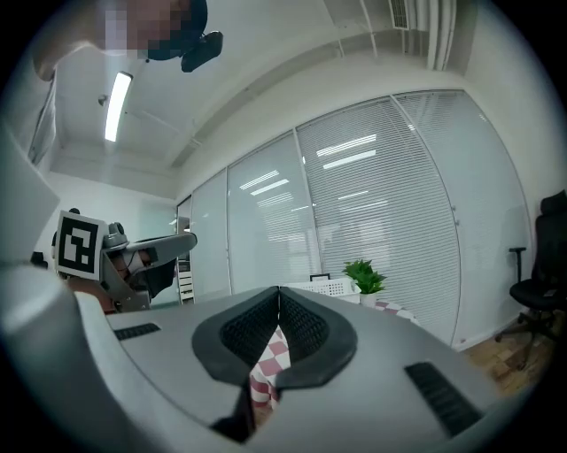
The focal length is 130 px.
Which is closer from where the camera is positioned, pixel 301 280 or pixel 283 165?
pixel 301 280

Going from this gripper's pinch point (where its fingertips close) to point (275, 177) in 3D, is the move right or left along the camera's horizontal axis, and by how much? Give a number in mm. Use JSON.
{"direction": "left", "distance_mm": 89}

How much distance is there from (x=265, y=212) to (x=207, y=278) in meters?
1.35

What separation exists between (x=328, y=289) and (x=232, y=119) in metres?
2.88

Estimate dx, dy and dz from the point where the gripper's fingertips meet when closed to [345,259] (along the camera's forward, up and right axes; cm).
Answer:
(84.1, -21.3, 46.7)

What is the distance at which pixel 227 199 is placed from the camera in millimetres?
1686

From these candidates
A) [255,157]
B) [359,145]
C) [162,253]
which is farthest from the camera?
[255,157]

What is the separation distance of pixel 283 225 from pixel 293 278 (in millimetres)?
487

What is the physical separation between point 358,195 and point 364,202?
0.07 m

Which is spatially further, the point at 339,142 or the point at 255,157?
the point at 255,157

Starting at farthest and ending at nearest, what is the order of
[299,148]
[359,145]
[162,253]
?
[299,148], [359,145], [162,253]

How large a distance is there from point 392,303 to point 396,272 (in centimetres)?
23.9

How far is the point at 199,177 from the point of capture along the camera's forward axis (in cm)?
219.6

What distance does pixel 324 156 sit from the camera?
1111 millimetres

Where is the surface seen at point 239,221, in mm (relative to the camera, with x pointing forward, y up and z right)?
(1525, 35, -523)

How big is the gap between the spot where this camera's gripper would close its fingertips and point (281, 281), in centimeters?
117.3

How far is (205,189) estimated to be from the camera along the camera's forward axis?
202.0 centimetres

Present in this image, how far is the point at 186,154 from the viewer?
2635mm

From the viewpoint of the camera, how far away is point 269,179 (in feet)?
4.54

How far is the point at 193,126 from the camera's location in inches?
73.71

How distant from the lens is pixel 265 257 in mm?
1293

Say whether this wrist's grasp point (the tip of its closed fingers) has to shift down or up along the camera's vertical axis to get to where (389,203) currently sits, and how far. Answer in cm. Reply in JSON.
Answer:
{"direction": "up", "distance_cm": 20.4}

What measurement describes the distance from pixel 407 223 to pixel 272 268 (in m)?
1.18

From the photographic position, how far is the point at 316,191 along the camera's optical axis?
1.12 m

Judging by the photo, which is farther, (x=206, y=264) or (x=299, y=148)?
(x=206, y=264)

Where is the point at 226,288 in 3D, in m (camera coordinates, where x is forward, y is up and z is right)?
(1.516, -0.811, -0.728)

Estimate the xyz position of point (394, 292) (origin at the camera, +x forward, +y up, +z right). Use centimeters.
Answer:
(73.3, -48.4, 78.5)
